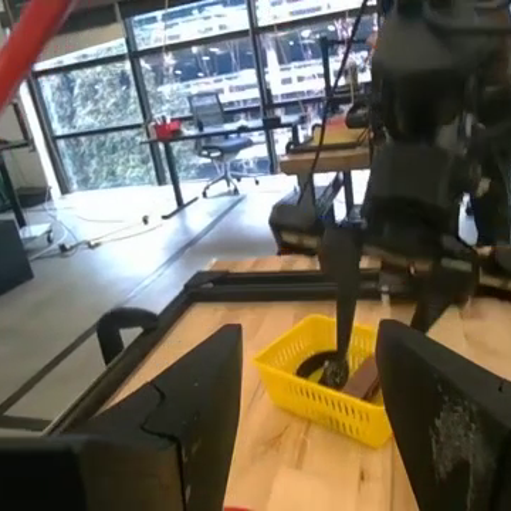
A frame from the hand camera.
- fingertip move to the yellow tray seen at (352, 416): Right 59 mm, down 212 mm, forward 236 mm.
